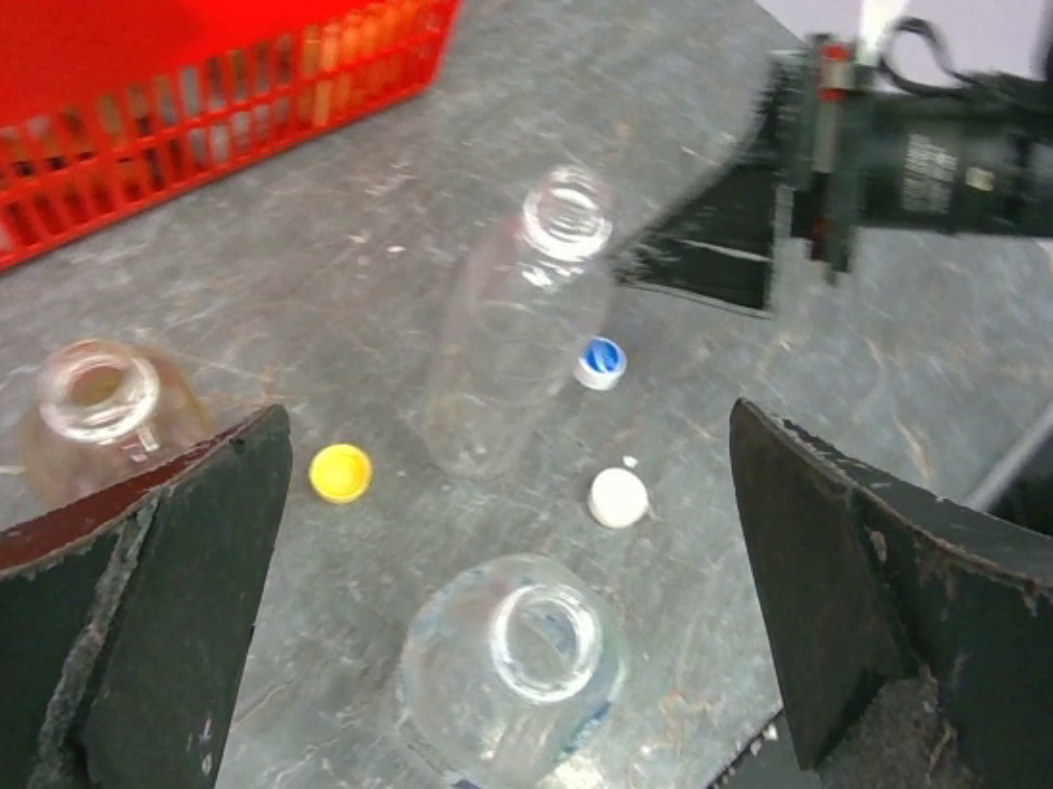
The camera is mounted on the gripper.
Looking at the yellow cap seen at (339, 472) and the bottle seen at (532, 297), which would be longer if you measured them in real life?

The bottle

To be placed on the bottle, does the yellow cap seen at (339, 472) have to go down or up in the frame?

Up

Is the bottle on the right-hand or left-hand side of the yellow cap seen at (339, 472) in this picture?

Right

